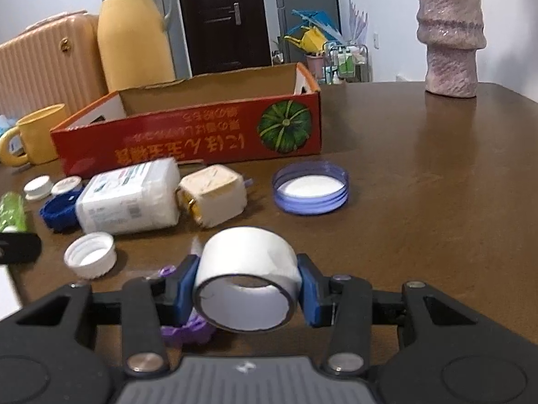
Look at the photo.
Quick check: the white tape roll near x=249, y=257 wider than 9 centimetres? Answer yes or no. no
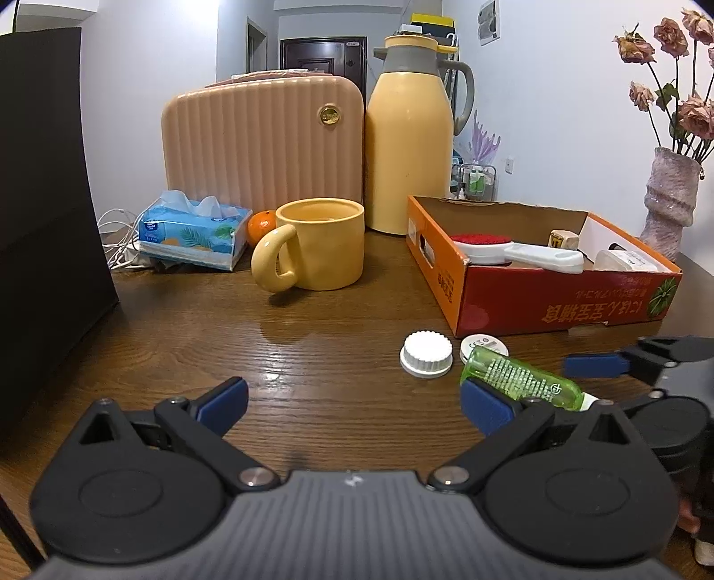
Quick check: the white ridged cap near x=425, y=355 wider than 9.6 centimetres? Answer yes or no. no
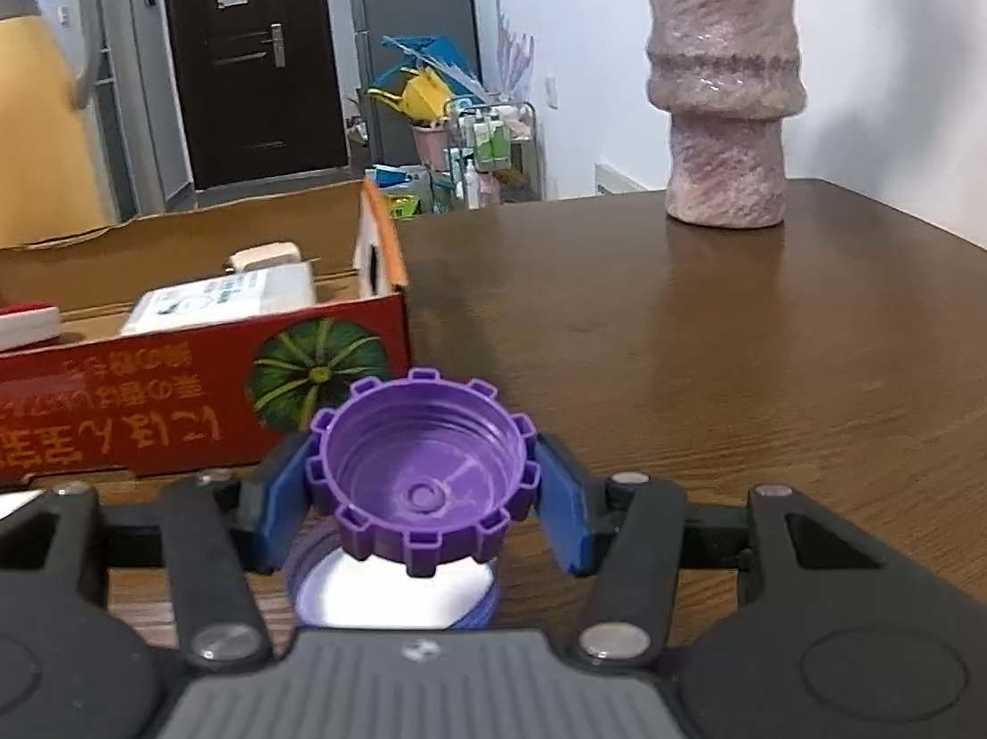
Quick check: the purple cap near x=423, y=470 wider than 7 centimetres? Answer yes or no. no
